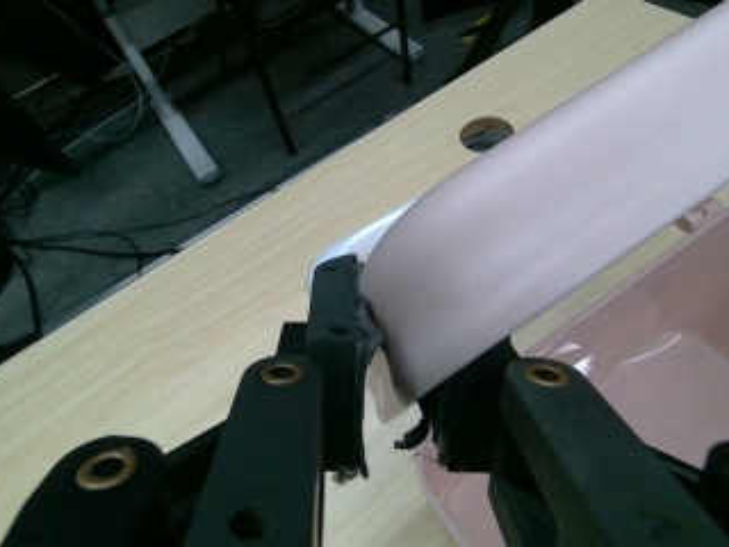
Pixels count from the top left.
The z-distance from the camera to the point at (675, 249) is 9 inches.
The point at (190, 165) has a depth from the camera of 57 inches.
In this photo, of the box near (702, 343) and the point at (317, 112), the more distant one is the point at (317, 112).
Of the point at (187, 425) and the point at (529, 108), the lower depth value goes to the point at (187, 425).
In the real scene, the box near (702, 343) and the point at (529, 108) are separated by 10 inches, point to point.
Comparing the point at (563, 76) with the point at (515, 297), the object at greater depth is the point at (563, 76).
